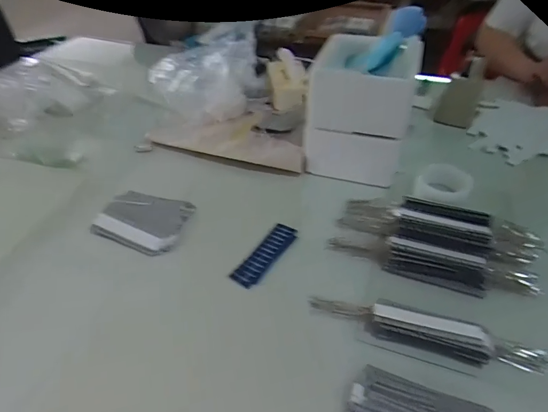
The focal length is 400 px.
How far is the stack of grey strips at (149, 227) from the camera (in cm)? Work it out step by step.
Opposite edges: (104, 206), (179, 235)
Real span ≈ 13.2 cm
Span in the image = sqrt((179 - 104)^2 + (235 - 206)^2) = 80 px
Distance from the camera = focal length * real span / span in the image = 400 * 13.2 / 80 = 66.0 cm
